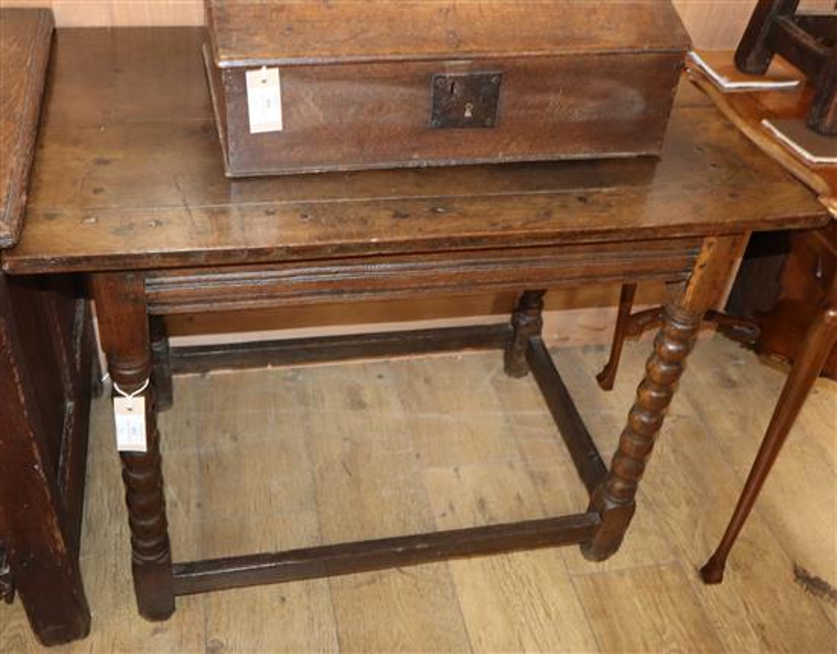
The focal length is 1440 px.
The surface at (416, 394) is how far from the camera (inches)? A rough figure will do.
114 in
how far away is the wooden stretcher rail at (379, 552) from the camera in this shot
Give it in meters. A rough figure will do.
2.37 m
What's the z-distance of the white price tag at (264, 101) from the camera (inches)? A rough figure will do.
76 in
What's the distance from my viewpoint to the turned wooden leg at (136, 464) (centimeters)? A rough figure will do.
213 cm
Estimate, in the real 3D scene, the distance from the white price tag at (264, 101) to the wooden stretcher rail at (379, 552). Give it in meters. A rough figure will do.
0.81 m
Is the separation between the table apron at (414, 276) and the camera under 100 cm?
no
